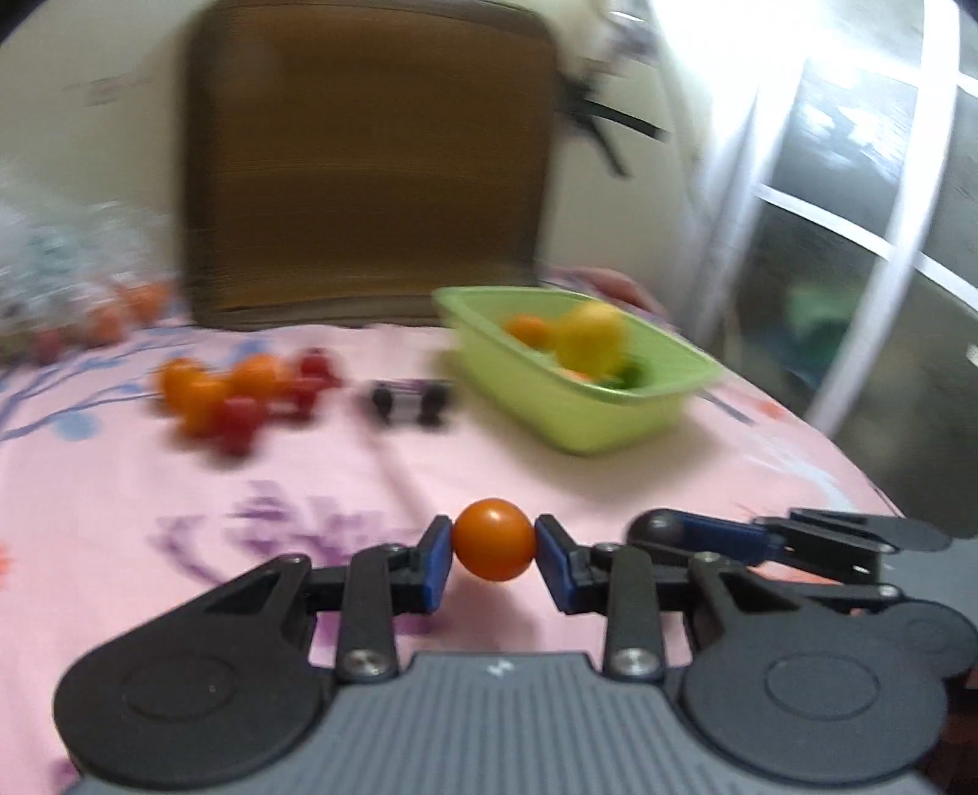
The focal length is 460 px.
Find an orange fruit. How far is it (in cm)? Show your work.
Pixel: (494, 539)
Opposite edges: (464, 510), (524, 570)
Size in pixels = sqrt((524 - 464)^2 + (570 - 510)^2) = 85 px
Actual size: about 2.7 cm
Distance from the camera = focal length * actual size / size in pixels = 460 * 2.7 / 85 = 14.6 cm
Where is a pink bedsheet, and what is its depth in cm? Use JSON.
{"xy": [120, 520], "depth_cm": 14.5}
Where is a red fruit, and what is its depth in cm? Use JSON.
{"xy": [239, 415], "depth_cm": 19.2}
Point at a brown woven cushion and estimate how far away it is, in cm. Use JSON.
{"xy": [368, 150], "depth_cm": 34.9}
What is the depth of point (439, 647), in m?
0.146
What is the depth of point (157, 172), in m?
0.268
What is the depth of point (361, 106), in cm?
32.0
